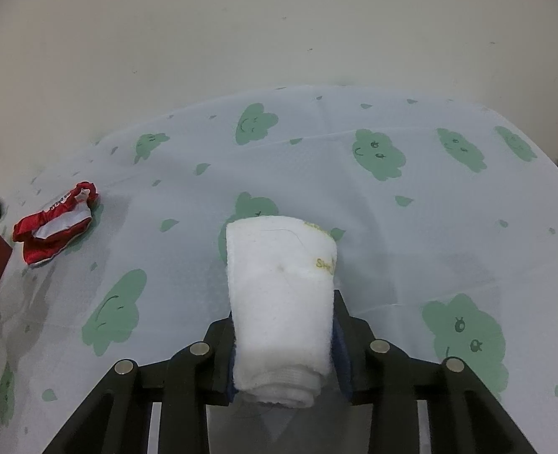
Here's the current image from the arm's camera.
dist the pale blue tablecloth at 414,221 to the point at 469,408 - 120 mm
excess range of the point at 231,199 relative to the rolled white towel at 284,284 - 87 mm
more distant: the pale blue tablecloth at 414,221 or the point at 469,408 - the pale blue tablecloth at 414,221
the point at 295,72 depth from viewpoint - 277 mm
range to the point at 330,269 - 111 mm
the rolled white towel at 284,284 / the point at 295,72 distance - 279 mm
the point at 186,158 camera distance - 231 mm
the point at 207,218 camera range - 174 mm
